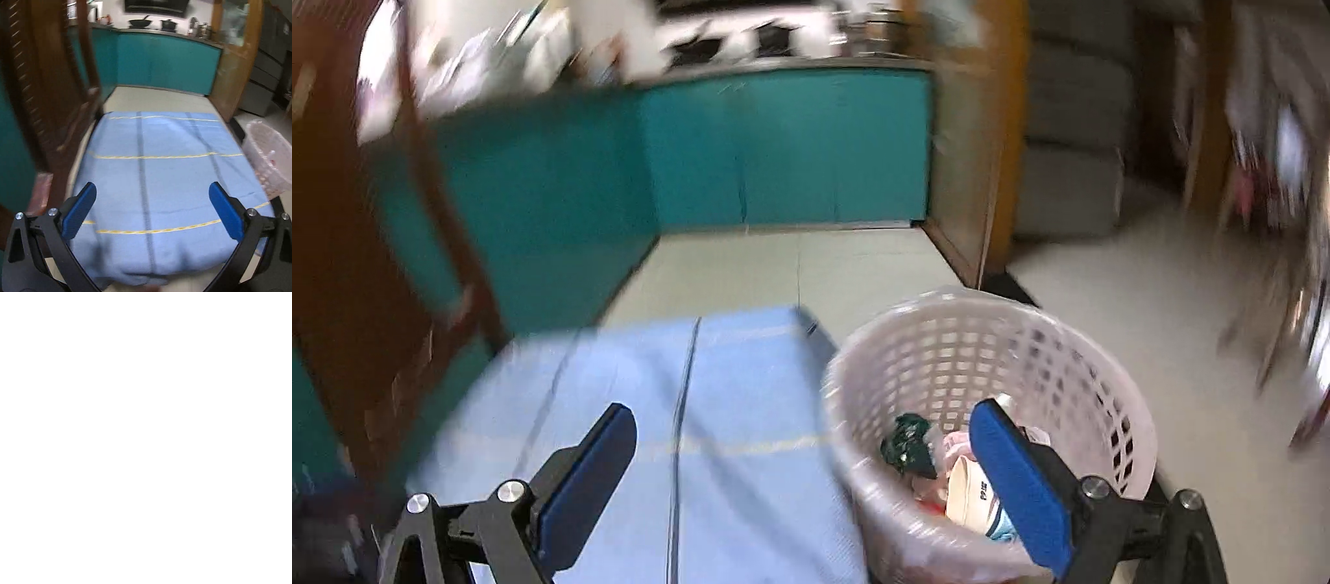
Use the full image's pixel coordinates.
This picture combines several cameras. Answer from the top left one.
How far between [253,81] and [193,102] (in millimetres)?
936

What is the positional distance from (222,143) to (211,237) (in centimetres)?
25.5

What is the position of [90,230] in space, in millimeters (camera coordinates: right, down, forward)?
(-78, 115, 153)

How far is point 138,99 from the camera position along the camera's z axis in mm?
1473

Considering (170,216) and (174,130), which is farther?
(174,130)

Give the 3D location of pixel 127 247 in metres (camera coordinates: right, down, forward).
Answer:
(-0.029, 0.148, 0.159)

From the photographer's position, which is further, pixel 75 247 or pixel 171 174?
pixel 171 174

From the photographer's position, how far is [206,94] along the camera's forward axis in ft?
5.554

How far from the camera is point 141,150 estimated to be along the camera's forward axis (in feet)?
1.011

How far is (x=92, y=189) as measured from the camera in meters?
0.105

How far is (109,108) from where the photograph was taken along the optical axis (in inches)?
50.61

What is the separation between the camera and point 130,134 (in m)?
0.344

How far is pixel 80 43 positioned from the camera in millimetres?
233

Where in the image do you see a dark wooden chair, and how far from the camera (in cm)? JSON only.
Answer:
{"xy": [45, 90], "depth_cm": 12.5}

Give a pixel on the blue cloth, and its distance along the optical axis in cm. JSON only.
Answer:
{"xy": [157, 161], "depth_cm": 28.5}

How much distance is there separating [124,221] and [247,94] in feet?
6.691

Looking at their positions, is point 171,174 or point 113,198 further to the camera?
point 171,174

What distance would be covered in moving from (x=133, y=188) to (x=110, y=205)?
5.1 cm

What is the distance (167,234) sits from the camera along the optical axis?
0.178 meters
